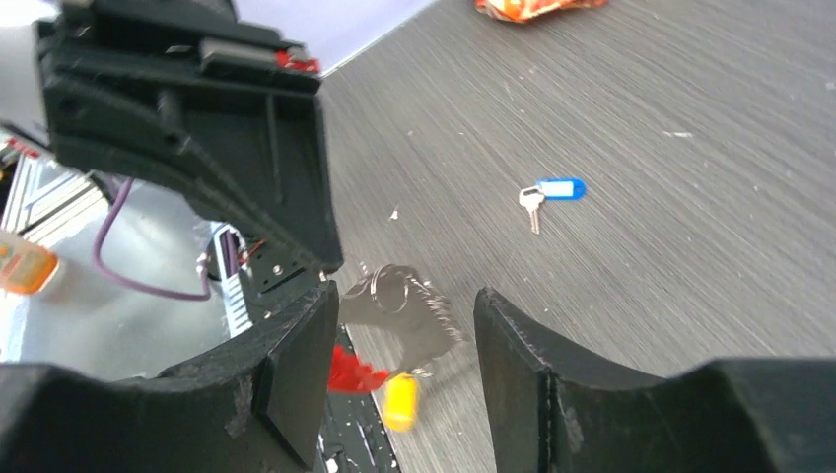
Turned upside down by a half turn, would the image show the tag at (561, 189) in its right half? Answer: No
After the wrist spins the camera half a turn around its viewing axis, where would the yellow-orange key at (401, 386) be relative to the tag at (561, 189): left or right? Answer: Right
